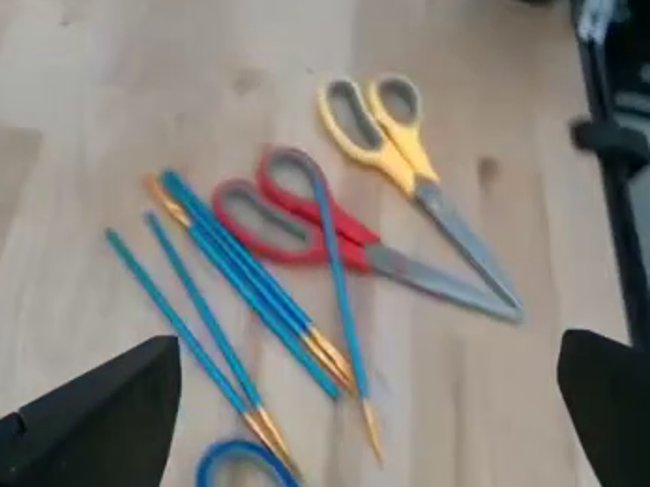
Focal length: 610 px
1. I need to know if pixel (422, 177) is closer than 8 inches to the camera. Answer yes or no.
No
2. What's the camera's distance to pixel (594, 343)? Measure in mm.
99 millimetres
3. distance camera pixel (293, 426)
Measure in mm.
315 millimetres
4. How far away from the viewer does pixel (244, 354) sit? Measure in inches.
12.9 inches
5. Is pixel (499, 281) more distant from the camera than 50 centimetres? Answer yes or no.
No
